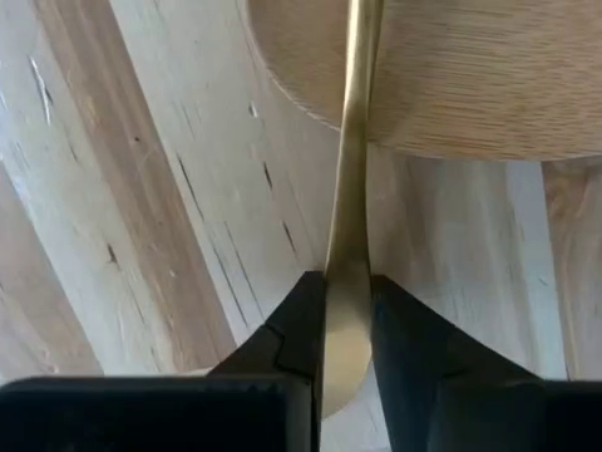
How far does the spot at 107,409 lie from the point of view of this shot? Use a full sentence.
The spot at 107,409 lies at roughly 4 cm from the camera.
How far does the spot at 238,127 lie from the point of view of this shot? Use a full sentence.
The spot at 238,127 lies at roughly 9 cm from the camera.
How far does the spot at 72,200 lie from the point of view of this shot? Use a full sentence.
The spot at 72,200 lies at roughly 10 cm from the camera.
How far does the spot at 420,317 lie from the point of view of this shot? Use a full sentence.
The spot at 420,317 lies at roughly 8 cm from the camera.
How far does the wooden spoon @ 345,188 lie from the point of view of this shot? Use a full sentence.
The wooden spoon @ 345,188 lies at roughly 9 cm from the camera.
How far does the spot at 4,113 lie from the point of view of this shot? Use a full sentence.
The spot at 4,113 lies at roughly 9 cm from the camera.
